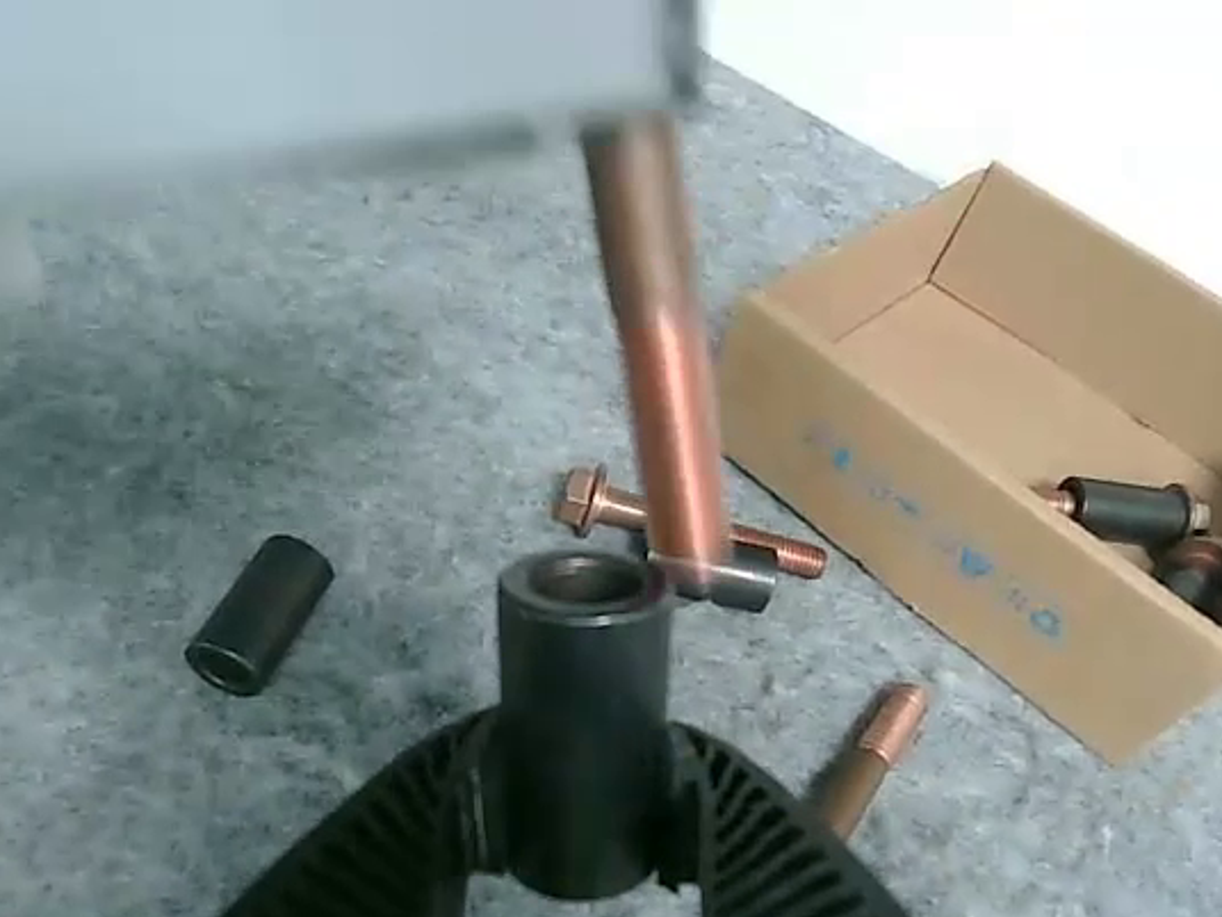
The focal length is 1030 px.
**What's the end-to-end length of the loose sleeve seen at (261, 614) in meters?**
About 0.038 m

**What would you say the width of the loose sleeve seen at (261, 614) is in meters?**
About 0.018 m

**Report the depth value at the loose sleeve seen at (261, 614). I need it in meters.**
About 0.225 m

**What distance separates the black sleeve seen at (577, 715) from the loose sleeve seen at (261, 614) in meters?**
About 0.139 m

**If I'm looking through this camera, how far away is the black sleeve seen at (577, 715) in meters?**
About 0.108 m

